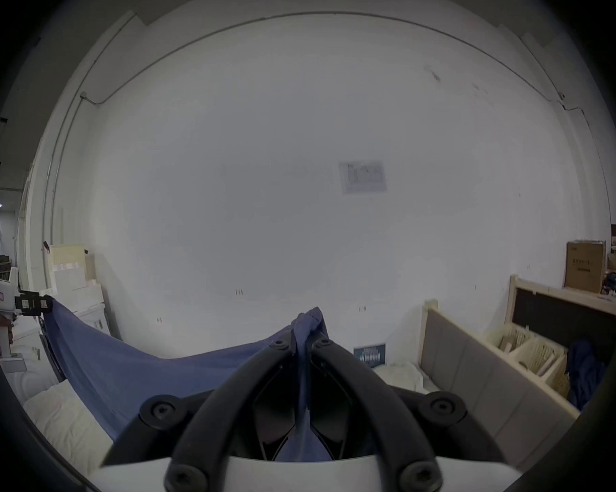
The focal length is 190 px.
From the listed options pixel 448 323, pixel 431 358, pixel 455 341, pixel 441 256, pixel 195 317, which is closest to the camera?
pixel 455 341

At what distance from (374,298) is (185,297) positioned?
3.376ft

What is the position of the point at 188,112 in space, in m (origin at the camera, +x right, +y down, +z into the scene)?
(-0.774, -0.877, 0.904)

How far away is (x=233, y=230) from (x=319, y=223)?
16.74 inches

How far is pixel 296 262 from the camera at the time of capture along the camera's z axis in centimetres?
90.3

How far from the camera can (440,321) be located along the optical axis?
663 mm

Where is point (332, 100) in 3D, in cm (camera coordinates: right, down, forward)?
(13.9, -79.7, 86.3)

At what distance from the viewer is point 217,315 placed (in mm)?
928

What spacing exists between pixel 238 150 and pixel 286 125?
287 millimetres

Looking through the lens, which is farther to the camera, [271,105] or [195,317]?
[195,317]

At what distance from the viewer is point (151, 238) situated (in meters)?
0.944

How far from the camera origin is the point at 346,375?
61mm

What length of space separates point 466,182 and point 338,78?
3.168 ft

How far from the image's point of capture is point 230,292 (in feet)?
3.026

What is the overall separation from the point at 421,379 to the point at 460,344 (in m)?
0.265

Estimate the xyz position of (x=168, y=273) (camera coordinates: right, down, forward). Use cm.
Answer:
(-82.5, 16.5, 94.3)

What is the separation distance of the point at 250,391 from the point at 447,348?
0.846 metres

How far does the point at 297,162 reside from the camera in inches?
34.93

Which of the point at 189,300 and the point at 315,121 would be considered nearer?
the point at 315,121

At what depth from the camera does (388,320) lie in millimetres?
887

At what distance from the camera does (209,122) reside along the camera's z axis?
0.899 meters

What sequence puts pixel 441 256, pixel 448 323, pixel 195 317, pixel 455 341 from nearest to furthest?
pixel 455 341 < pixel 448 323 < pixel 441 256 < pixel 195 317

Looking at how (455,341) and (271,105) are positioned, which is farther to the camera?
(271,105)
